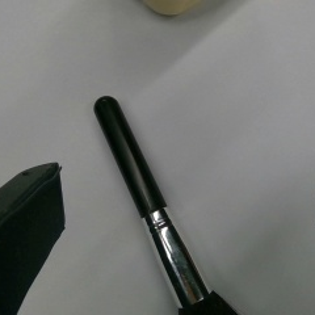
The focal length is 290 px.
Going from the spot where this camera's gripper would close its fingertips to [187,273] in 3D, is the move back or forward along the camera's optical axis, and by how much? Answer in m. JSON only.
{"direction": "forward", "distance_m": 0.035}

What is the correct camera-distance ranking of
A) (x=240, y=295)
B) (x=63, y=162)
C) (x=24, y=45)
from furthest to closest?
(x=24, y=45) > (x=63, y=162) > (x=240, y=295)

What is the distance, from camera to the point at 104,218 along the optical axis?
0.579 ft

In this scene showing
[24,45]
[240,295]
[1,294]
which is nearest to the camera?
[1,294]

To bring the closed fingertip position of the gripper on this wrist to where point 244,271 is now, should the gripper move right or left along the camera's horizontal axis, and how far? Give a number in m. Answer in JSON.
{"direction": "right", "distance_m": 0.040}

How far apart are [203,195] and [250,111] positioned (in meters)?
0.06

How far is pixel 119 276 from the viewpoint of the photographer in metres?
0.17

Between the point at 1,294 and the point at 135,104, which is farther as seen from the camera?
the point at 135,104

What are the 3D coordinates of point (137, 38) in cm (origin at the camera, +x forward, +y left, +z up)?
(20.1, 1.4, 8.4)

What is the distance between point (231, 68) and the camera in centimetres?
18.9

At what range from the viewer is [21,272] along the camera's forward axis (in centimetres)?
7.2

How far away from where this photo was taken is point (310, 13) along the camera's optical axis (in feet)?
0.63

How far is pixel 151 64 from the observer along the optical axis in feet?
0.64

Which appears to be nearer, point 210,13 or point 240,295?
point 240,295

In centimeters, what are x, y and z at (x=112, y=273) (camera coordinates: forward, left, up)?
(16.9, 2.7, -6.9)

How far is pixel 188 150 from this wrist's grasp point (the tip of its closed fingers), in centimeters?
6.9

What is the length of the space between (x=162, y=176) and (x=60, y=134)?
2.91 inches

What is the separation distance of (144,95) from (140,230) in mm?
88

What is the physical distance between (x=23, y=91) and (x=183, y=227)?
0.14 metres

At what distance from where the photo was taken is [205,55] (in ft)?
0.63

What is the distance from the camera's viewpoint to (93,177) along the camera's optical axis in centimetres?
18.3

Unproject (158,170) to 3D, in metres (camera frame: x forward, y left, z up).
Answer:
(0.180, 0.000, -0.008)

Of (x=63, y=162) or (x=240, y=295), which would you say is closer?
(x=240, y=295)

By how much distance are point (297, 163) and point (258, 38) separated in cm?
8.8

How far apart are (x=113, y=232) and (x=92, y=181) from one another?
0.04 metres

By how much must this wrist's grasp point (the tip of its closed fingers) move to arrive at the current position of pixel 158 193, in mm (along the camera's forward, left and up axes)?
(50, 10, -13)

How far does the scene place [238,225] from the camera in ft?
0.55
